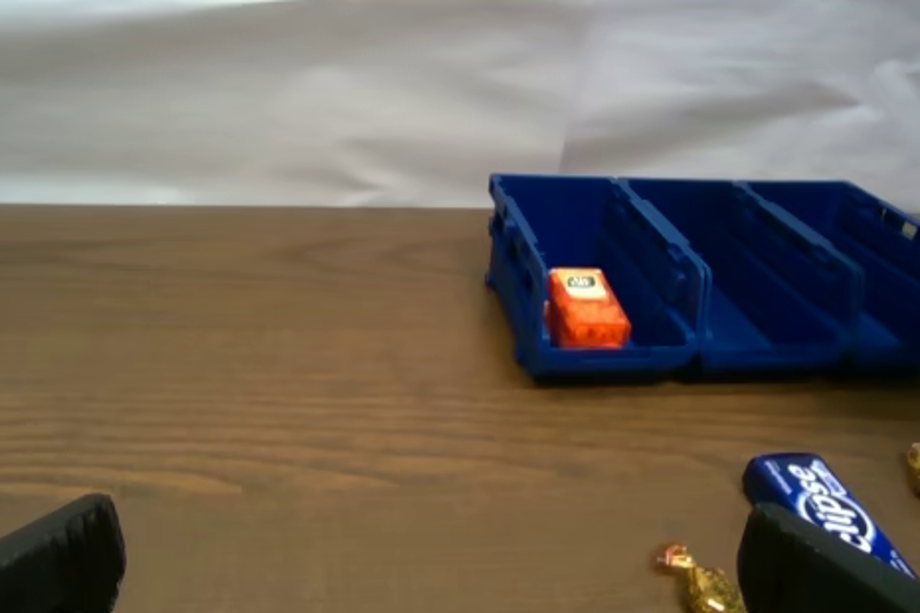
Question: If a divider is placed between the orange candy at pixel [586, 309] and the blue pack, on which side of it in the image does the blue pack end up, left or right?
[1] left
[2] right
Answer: 2

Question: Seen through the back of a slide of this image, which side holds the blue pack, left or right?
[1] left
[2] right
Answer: 1

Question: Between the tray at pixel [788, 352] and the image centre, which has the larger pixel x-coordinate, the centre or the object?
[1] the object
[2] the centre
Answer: 1

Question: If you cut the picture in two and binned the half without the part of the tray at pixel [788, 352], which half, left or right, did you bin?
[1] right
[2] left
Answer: 2

